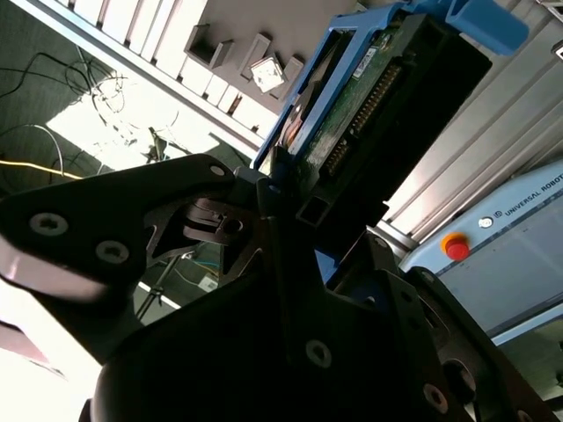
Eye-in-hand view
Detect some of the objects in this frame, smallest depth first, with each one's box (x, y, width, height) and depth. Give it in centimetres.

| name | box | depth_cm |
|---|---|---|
| small silver metal part | [306, 339, 26, 29] | 6.9 |
| small silver metal part | [29, 213, 40, 23] | 7.0 |
| small silver metal part | [96, 240, 33, 24] | 7.1 |
| small silver metal part | [423, 383, 26, 31] | 7.2 |
| small silver metal part | [250, 55, 36, 38] | 42.3 |
| small silver metal part | [479, 216, 15, 13] | 45.8 |

